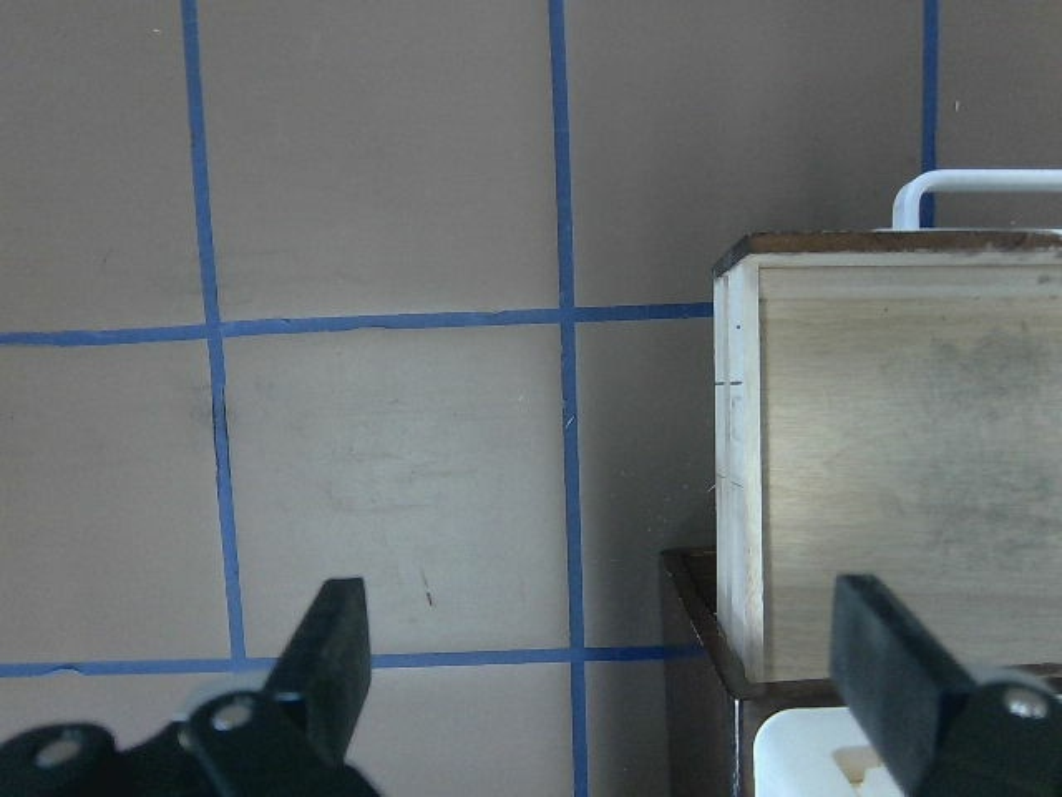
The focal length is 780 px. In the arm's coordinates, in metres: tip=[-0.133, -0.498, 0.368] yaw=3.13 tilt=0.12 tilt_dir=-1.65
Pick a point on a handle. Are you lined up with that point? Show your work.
Handle: at (964, 181)
Spot straight below the gripper: (570, 405)
Gap right in the image ~ 0.188 m
Gap up in the image ~ 0.119 m
Image right, in the arm's axes = (cos(yaw), sin(yaw)) = (cos(3.13), sin(3.13)) = (-1.000, 0.012)
Image up, in the arm's axes = (-sin(yaw), cos(yaw)) = (-0.012, -1.000)
Move = gap right * image right + gap up * image up = 0.188 * (-1.000, 0.012) + 0.119 * (-0.012, -1.000) = (-0.189, -0.117) m
Goal = tip + move = (-0.133, -0.498) + (-0.189, -0.117) = (-0.322, -0.615) m
Length of the move = sqrt((-0.189)**2 + (-0.117)**2) = 0.222 m
Lined up (within 0.02 m)? 0.222 >= 0.02, so no
